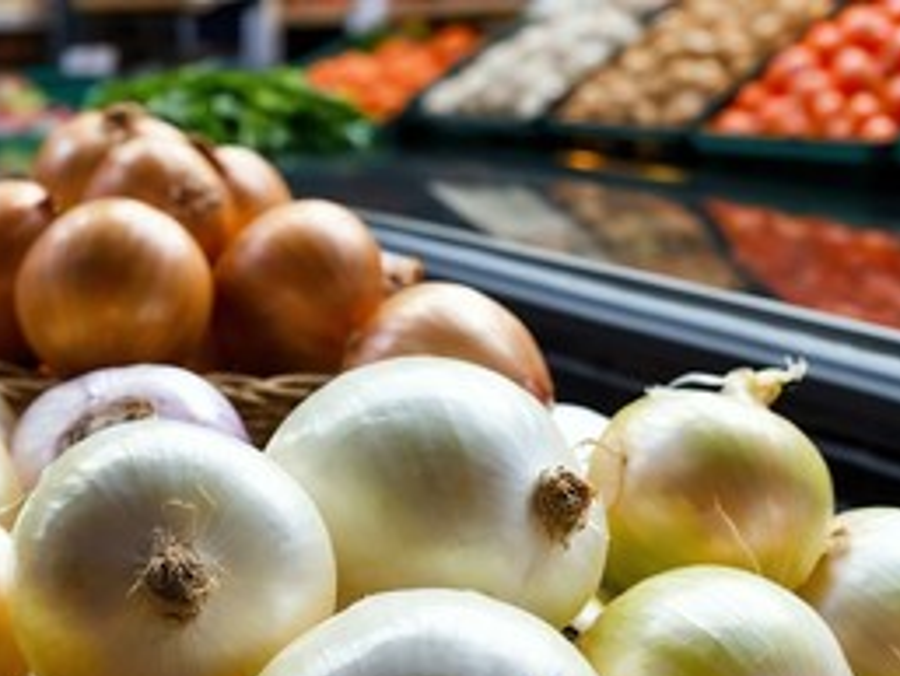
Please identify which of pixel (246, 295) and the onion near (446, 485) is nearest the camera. the onion near (446, 485)
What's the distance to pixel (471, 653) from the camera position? 0.634 metres
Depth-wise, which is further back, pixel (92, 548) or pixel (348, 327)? pixel (348, 327)
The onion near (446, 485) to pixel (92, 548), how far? 0.098 metres
